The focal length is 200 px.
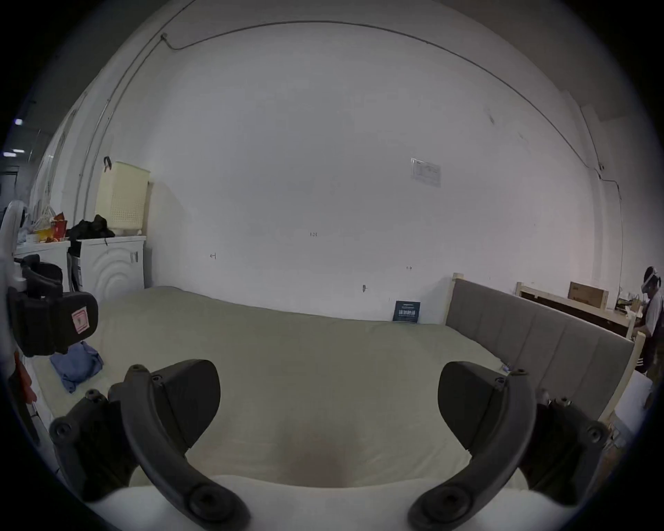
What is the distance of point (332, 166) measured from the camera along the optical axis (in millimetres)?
1082

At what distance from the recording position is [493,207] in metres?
1.141

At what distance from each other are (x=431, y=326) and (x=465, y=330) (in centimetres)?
21.8

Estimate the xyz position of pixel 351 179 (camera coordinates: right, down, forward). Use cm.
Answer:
(11.5, -51.3, 109.6)

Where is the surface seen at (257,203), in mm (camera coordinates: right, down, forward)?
(-449, -375, 1092)

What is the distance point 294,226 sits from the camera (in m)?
1.116

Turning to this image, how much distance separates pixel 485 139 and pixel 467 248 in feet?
3.213

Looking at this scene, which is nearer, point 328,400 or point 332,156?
point 328,400

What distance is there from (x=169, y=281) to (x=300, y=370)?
1241 millimetres

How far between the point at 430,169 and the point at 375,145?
0.398 meters

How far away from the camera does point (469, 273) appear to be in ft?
3.900

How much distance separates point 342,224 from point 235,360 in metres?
0.878

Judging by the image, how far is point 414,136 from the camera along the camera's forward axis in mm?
1067

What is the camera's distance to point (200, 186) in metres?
1.060

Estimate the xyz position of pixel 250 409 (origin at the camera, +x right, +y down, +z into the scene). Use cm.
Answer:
(-19.9, 35.0, 37.2)

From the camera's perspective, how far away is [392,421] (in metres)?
0.383

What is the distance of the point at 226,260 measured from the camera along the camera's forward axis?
112.3cm

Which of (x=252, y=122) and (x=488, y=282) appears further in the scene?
(x=488, y=282)

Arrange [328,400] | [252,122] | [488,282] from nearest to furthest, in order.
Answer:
[328,400] < [252,122] < [488,282]

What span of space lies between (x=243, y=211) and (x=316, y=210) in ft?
1.482

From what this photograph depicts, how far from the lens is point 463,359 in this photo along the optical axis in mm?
651

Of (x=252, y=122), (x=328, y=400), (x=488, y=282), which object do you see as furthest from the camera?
(x=488, y=282)

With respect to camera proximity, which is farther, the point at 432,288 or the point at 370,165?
the point at 432,288
